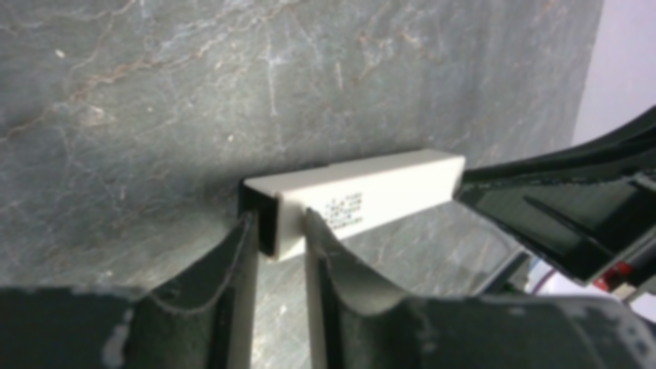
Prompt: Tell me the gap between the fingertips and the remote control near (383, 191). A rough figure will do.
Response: 6 cm

